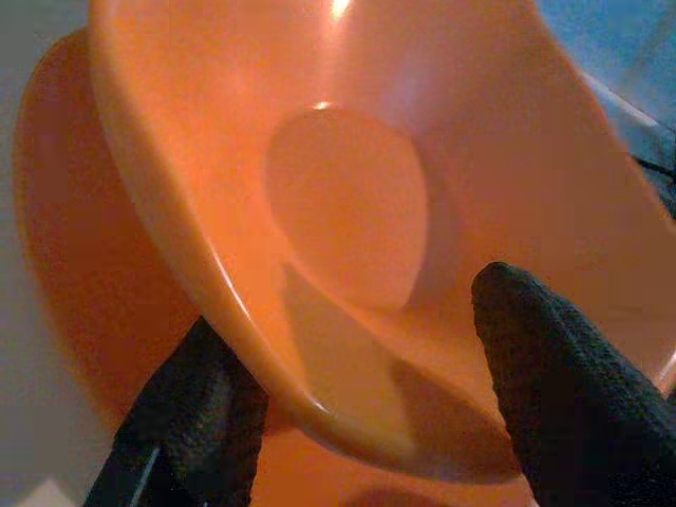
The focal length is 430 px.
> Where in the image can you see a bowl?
(350, 201)
